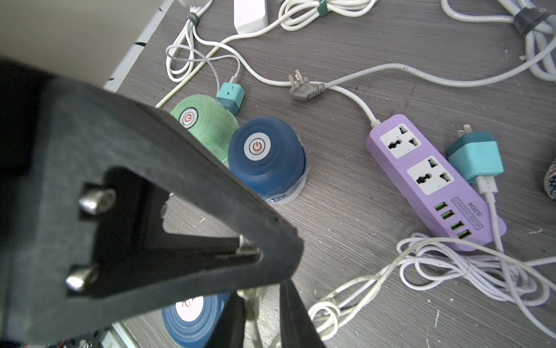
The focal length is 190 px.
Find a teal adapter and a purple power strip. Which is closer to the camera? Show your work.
Teal adapter: pixel (230, 96), depth: about 34.3 cm
Purple power strip: pixel (450, 208), depth: about 20.7 cm
Depths: 20.7 < 34.3
Closer to the camera: purple power strip
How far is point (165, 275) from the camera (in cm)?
6.7
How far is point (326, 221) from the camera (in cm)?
27.1
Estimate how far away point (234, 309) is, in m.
0.073
